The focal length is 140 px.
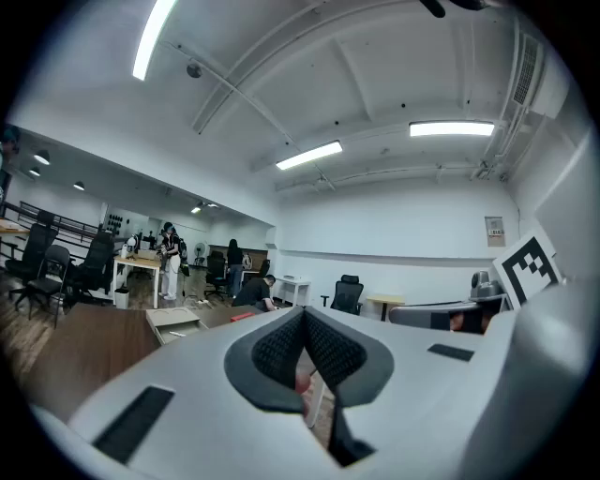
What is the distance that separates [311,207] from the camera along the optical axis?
3.478m

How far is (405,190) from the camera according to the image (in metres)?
2.339

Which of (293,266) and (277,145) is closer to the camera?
(277,145)

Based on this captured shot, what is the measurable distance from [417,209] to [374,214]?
0.839 meters

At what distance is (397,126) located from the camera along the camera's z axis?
4.603 feet

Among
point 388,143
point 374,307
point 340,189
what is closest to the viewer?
point 388,143

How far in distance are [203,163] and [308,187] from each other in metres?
2.432

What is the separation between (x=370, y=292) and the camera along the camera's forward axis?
247.8cm

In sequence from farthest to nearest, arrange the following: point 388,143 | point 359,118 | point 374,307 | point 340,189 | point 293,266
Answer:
1. point 293,266
2. point 340,189
3. point 374,307
4. point 388,143
5. point 359,118

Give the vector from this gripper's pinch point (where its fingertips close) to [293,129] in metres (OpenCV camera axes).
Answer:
(-0.127, -1.927, 1.968)

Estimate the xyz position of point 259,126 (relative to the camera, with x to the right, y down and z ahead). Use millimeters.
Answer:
(-735, -1992, 2057)

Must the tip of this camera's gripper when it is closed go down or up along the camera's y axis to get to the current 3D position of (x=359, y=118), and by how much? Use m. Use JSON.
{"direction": "up", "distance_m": 1.853}

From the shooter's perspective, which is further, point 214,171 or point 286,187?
point 286,187

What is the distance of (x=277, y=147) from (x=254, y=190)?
3.872 ft

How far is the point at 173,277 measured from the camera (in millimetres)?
2152

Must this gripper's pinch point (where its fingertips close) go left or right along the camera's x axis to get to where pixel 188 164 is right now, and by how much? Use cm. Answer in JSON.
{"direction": "left", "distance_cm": 205.1}

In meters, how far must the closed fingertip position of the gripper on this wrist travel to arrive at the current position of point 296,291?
2.874

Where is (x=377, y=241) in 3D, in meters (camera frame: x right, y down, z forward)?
(1.468, 0.057, 2.515)

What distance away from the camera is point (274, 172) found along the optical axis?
128.56 inches

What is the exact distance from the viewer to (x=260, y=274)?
3.541m

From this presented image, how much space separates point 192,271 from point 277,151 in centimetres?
521.2

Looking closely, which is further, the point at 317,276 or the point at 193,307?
the point at 317,276

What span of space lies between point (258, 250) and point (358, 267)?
306.2 centimetres

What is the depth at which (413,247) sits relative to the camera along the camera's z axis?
2133mm

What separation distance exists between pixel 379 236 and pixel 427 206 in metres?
1.112

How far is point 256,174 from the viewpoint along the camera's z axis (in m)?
3.276

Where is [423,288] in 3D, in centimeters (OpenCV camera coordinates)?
(218.1, 89.1, 197.2)
